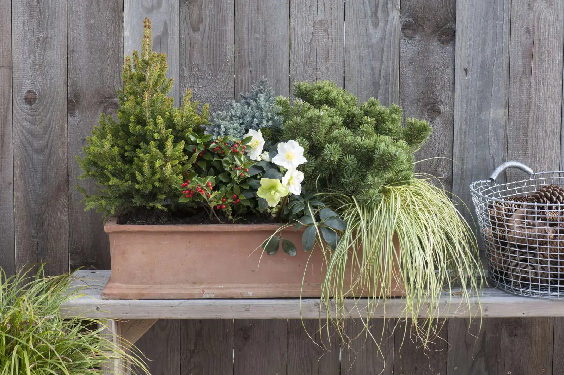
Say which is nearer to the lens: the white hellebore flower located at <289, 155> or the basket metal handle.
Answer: the white hellebore flower
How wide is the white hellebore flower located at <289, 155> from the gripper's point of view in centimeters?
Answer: roughly 6.4 cm
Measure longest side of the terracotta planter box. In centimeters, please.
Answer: roughly 60.4 cm
